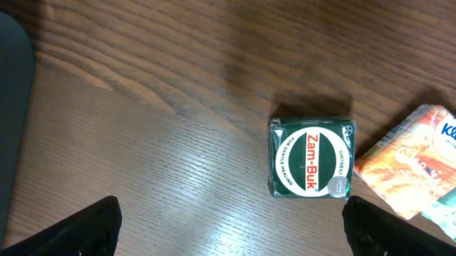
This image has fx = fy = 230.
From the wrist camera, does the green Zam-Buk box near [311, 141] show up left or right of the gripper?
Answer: The answer is right.
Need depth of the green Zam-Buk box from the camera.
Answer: Around 17.2 cm.
